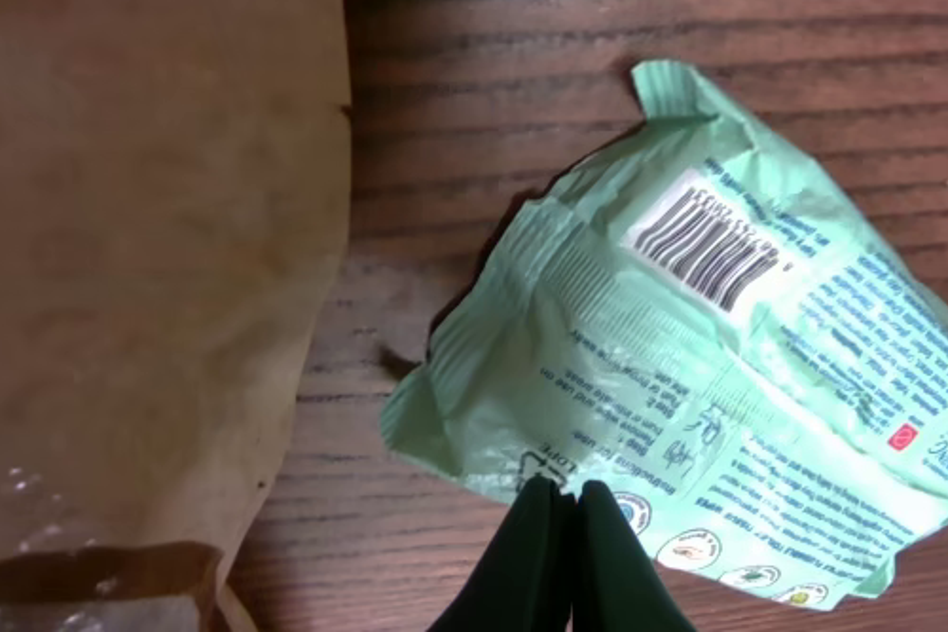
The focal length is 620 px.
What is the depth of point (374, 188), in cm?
9.5
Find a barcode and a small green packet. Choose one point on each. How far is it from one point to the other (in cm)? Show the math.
Barcode: pixel (700, 241), depth ~ 9.6 cm
Small green packet: pixel (696, 350), depth ~ 10.1 cm
Gap in the image plane ~ 1.7 cm
Depth gap = 10.1 - 9.6 = 0.5 cm
Distance = sqrt(gap in the image plane**2 + depth gap**2) = sqrt(1.7**2 + 0.5**2) = 1.8 cm
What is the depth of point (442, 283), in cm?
10.5
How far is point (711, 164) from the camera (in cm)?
9.3
